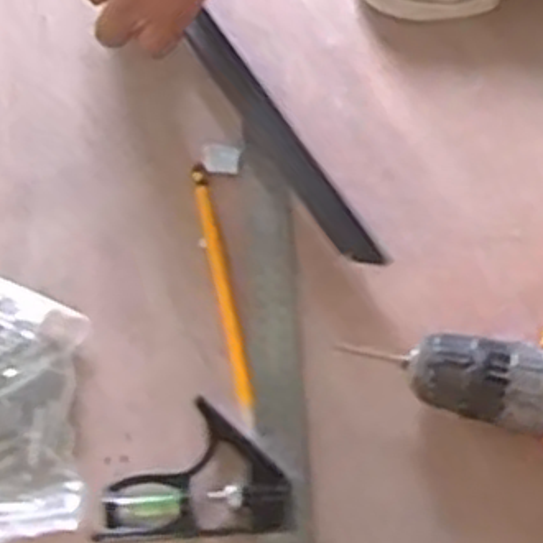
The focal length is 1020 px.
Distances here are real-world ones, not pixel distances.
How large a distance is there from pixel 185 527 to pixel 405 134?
0.849 ft

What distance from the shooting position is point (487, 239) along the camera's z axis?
1.936 feet

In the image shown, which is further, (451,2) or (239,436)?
(451,2)

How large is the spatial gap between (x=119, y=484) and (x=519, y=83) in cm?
34.0

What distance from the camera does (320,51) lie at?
2.075 feet

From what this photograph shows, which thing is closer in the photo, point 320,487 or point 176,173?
point 320,487

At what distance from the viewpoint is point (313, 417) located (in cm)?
55.0

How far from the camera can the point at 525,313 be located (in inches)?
22.45

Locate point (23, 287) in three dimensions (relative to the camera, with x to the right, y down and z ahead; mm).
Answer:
(-135, 8, 567)

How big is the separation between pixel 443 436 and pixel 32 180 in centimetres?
27.6

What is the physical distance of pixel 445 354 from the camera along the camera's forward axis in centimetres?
52.6

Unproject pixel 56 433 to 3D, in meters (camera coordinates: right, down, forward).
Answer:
(-0.110, 0.083, 0.539)

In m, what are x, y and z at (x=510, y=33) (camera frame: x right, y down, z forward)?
(0.156, -0.154, 0.650)

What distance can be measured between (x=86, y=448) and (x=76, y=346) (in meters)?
0.053

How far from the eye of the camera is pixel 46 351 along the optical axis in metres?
0.550

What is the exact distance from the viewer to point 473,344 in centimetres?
52.5

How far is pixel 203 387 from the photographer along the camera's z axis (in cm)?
55.5

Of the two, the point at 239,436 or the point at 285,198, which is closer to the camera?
the point at 239,436

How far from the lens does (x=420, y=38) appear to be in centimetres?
64.2

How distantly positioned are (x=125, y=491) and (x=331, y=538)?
107mm

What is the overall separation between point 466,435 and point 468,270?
3.60 inches
